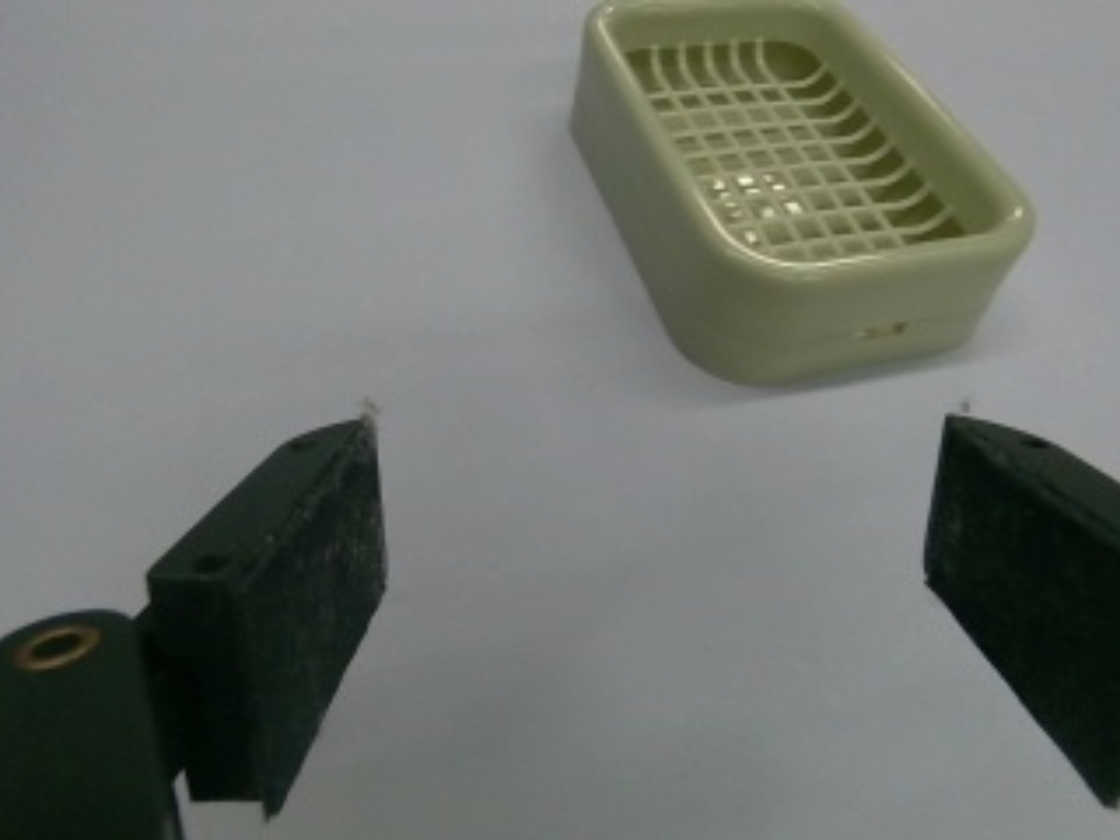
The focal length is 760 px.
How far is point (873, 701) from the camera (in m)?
0.138
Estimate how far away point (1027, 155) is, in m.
0.249
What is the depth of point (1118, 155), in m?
0.253
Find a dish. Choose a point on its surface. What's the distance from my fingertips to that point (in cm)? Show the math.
Where the fingertips would meet: at (642, 470), depth ≈ 11.4 cm
Dish: at (796, 183), depth ≈ 20.6 cm
Forward = object depth − fingertip depth = 20.6 − 11.4 = 9.2 cm
Right of the fingertips ≈ 5.0 cm
Down from the fingertips ≈ -7.2 cm
Total distance = √(forward² + right² + down²) = √(9.2² + 5.0² + (-7.2)²) = 12.7 cm
